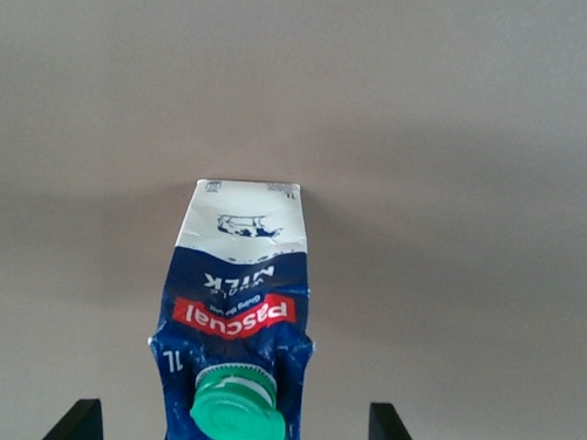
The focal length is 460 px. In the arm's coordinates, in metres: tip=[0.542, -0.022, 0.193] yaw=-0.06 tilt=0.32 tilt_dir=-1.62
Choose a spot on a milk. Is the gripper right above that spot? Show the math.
Milk: at (233, 341)
Going straight down, the gripper lands at: (240, 413)
Gap right in the picture ≈ -0.003 m
Gap up in the picture ≈ 0.017 m
Picture right, in the arm's axes = (cos(yaw), sin(yaw)) = (cos(-0.06), sin(-0.06)) = (0.998, -0.060)
Picture up, in the arm's axes = (-sin(yaw), cos(yaw)) = (0.060, 0.998)
Move = gap right × picture right + gap up × picture up = -0.003 × (0.998, -0.060) + 0.017 × (0.060, 0.998) = (-0.002, 0.017) m
Target = tip + move = (0.542, -0.022) + (-0.002, 0.017) = (0.540, -0.005) m
Distance to move = √((-0.002)² + 0.017²) = 0.017 m
Lined up (within 0.02 m)? 0.017 < 0.02, so yes
